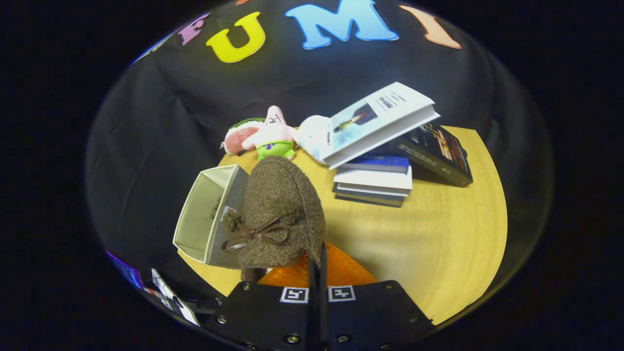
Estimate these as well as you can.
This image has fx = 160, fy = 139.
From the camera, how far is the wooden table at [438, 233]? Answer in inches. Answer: 10.2 in
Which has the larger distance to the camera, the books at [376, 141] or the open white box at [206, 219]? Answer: the open white box
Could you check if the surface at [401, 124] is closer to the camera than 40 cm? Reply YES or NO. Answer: YES
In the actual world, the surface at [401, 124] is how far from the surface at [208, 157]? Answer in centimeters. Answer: 121.8 cm
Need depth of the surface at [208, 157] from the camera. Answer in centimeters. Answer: 98.0 cm
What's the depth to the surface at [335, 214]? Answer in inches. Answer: 15.0 in
